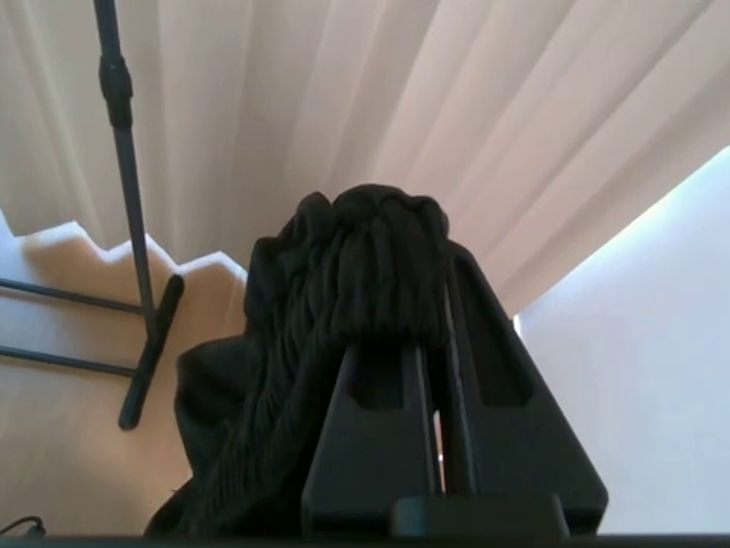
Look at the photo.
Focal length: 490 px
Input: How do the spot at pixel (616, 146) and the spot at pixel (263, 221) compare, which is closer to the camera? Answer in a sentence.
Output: The spot at pixel (616, 146) is in front.
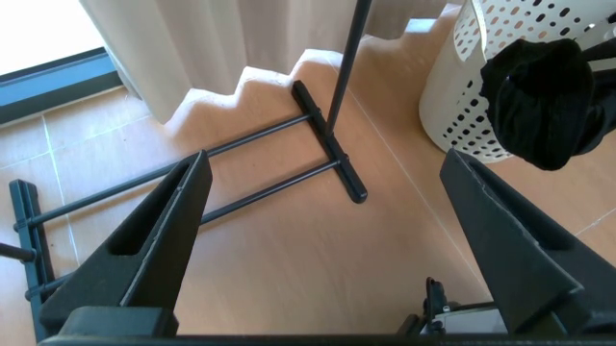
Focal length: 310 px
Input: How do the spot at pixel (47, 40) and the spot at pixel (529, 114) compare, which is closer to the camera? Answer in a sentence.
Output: The spot at pixel (529, 114) is in front.
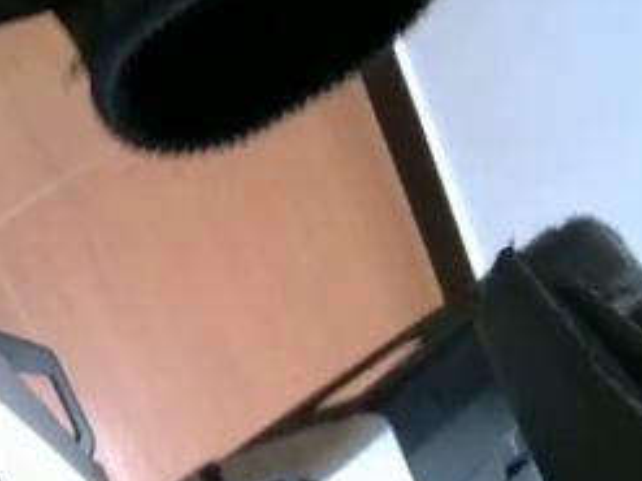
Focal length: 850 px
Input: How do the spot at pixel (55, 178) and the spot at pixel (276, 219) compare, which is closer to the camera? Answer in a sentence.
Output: The spot at pixel (55, 178) is in front.
